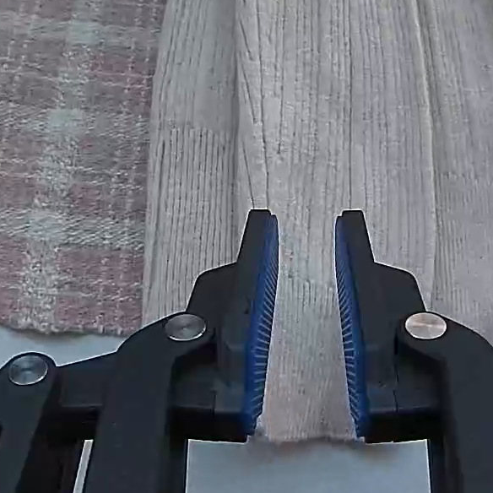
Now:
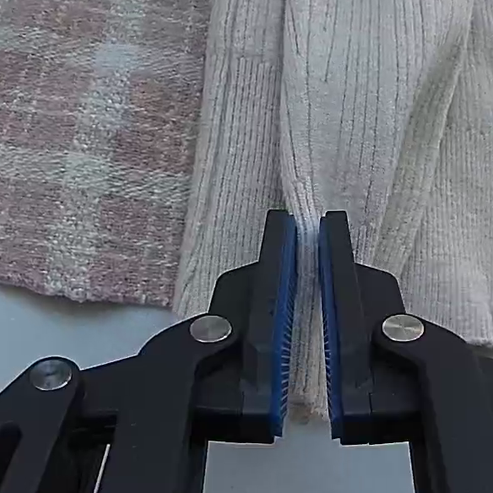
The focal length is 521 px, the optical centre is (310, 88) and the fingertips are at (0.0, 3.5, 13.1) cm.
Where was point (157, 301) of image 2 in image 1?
[113, 330]
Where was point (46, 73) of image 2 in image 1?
[7, 139]
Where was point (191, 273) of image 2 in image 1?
[150, 301]
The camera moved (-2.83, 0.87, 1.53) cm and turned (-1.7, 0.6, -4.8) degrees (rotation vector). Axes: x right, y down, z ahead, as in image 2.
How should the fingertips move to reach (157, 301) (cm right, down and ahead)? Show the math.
Same point in image 1: (113, 330)
Lens distortion: too large to triangulate
Depth by eye ~ 12.7 cm
Right of the camera ~ -4.1 cm
Down from the camera ~ 5.7 cm
Offset = (right, down, depth) - fingertips = (-4.1, 5.7, 12.7) - (0.0, 3.5, 13.1) = (-4.1, 2.2, -0.4) cm
If I closed now, would that point be between the fingertips? no
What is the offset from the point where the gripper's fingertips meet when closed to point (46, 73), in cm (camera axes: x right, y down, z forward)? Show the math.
Same point in image 1: (7, 139)
Lens distortion: too large to triangulate
Depth by eye ~ 14.3 cm
Right of the camera ~ -8.0 cm
Down from the camera ~ -0.4 cm
Offset = (right, down, depth) - fingertips = (-8.0, -0.4, 14.3) - (0.0, 3.5, 13.1) = (-8.0, -3.9, 1.2) cm
If I closed now, would that point be between the fingertips? no
